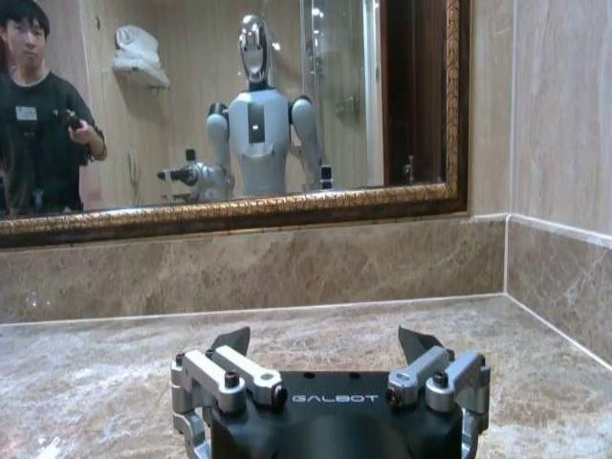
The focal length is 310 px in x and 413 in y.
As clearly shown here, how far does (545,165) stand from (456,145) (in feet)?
0.497

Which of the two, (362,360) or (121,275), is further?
(121,275)

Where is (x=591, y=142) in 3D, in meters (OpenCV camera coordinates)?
(0.418, -0.105, 0.456)

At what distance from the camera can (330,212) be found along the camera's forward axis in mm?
564

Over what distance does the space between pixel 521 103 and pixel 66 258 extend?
0.894 m

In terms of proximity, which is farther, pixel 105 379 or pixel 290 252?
pixel 290 252

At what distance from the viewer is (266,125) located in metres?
1.257

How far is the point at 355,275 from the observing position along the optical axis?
0.571 m

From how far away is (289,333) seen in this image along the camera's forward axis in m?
0.499

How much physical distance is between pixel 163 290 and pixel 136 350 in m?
0.122

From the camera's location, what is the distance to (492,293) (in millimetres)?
571

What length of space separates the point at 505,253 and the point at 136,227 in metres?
0.686

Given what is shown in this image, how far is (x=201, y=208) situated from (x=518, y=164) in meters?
0.593

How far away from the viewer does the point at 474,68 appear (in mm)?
559

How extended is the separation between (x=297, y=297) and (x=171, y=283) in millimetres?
241

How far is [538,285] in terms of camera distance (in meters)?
0.515

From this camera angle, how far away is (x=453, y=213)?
1.846 feet

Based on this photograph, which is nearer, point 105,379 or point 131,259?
point 105,379

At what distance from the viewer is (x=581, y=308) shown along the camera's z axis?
0.439 metres

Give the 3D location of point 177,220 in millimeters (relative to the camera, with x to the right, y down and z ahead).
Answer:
(-244, -22, 578)

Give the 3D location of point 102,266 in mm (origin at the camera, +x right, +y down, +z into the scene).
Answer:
(-396, 43, 595)
